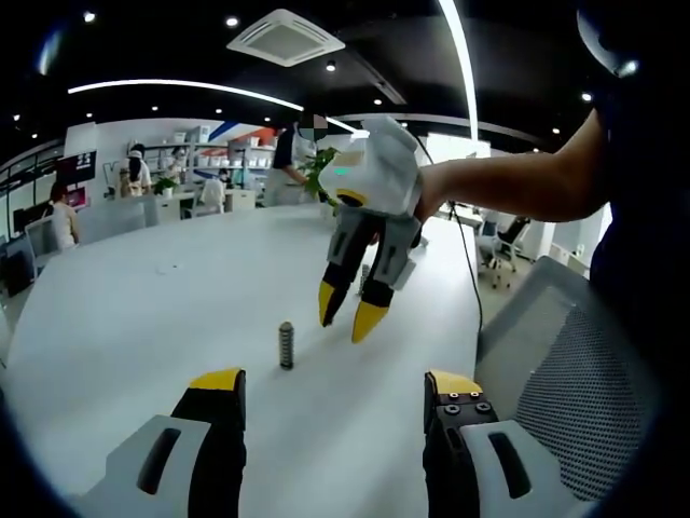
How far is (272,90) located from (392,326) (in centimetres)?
504.1

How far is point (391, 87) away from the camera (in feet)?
10.35

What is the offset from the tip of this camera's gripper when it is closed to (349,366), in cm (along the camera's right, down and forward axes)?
(0.6, 5.5, 13.1)

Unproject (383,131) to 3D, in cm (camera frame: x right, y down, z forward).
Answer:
(3.1, -10.2, 14.8)

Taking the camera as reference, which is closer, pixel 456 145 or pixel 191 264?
pixel 191 264

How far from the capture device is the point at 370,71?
2693 millimetres

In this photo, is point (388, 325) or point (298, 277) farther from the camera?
point (298, 277)

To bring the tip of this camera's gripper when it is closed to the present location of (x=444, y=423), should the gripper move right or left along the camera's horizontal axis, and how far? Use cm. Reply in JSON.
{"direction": "right", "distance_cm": 3.6}

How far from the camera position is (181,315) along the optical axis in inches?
11.06

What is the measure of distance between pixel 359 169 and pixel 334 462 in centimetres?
23.1

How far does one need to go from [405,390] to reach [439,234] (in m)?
1.03

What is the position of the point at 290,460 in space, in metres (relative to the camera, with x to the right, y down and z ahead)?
(-0.041, 0.154, 0.131)

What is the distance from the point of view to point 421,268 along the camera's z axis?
0.59m

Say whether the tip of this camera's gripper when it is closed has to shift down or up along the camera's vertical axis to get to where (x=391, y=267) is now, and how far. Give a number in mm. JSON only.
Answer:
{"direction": "up", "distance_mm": 59}

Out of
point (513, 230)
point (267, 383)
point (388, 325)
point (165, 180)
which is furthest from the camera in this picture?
point (513, 230)

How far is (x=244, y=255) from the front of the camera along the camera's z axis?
0.55 metres

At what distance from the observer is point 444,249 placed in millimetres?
807

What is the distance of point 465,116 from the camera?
348.7cm

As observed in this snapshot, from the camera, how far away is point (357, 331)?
220 mm

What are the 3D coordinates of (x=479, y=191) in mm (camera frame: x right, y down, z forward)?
(160, -89, 222)

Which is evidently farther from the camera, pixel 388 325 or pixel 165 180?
pixel 165 180

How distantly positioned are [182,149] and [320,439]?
5.59 metres

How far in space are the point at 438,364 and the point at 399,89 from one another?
4.69 meters

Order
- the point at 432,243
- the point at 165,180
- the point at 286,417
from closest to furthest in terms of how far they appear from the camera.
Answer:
the point at 286,417 → the point at 432,243 → the point at 165,180

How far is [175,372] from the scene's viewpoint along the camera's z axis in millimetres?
185

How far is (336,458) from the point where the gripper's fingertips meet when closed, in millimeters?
100

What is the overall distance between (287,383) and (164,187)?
3571mm
